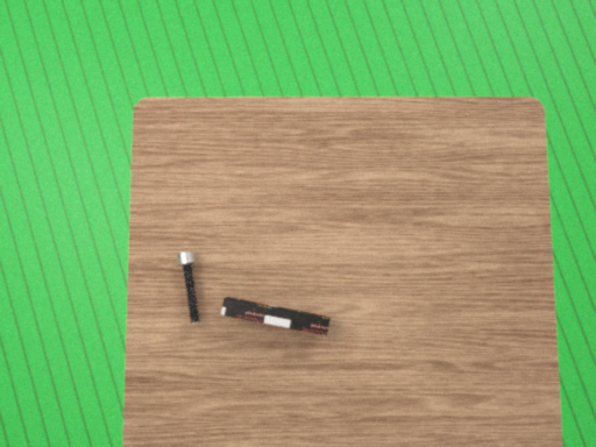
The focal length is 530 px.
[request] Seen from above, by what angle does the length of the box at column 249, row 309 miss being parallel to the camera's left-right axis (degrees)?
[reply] ~11°
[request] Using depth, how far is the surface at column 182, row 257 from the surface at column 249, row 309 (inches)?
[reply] ~3.0 in
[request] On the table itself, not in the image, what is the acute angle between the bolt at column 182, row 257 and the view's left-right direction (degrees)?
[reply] ~81°
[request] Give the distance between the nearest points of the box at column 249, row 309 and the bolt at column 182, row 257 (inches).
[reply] ~0.8 in
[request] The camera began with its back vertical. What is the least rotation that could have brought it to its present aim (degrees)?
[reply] ~84°
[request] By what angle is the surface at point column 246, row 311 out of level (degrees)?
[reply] ~0°
